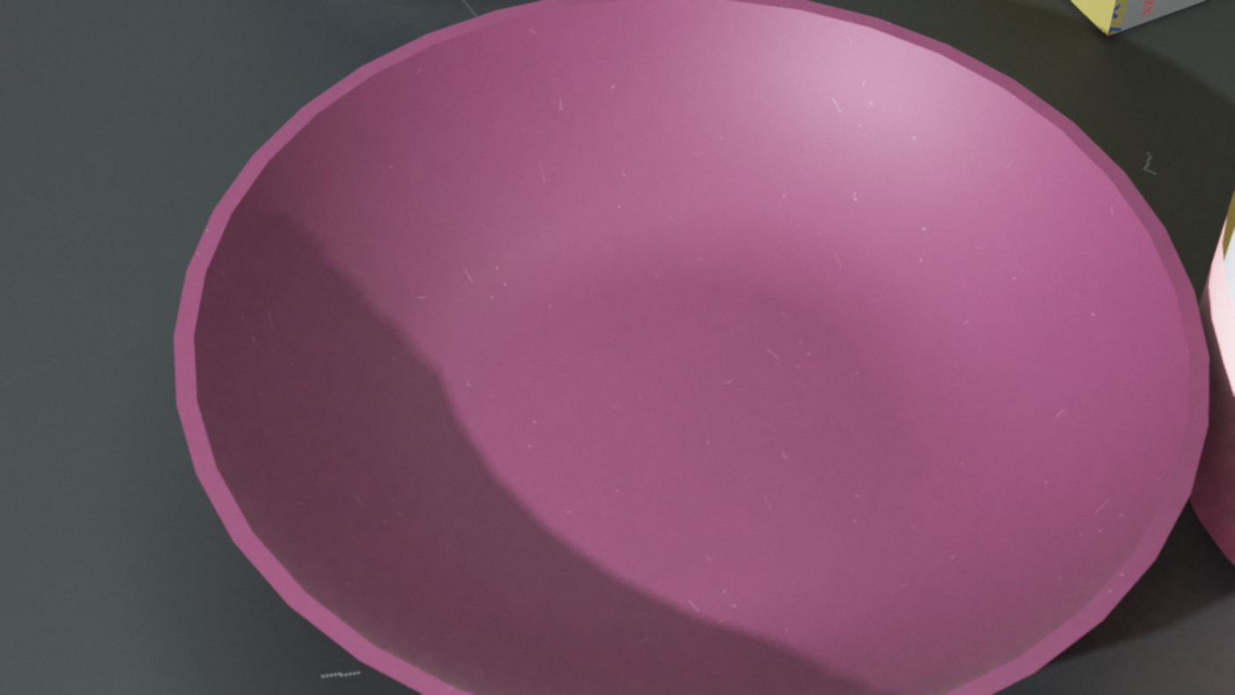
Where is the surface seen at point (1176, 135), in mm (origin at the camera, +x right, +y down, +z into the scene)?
(105, -40, 412)

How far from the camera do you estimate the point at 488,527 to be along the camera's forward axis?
34.3 centimetres

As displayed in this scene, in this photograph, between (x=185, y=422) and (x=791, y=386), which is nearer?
(x=185, y=422)

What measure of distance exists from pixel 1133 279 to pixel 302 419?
0.133 metres

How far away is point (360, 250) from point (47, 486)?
0.064 meters

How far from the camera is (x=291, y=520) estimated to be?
322mm

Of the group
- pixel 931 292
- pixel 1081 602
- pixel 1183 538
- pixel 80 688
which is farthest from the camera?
pixel 931 292

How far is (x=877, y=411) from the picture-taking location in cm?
36.0

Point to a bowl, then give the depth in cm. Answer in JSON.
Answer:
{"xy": [691, 360], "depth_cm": 36.7}

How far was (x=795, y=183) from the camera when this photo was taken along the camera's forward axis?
1.265 ft

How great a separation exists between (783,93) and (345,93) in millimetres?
77

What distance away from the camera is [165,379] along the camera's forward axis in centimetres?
36.8

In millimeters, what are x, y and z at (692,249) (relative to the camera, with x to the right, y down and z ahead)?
(13, -17, 385)

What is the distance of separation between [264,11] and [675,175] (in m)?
0.098

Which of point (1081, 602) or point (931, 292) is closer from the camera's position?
point (1081, 602)

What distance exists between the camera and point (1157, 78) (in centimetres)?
42.3

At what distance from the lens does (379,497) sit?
34.2cm

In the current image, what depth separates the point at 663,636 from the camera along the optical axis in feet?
1.083
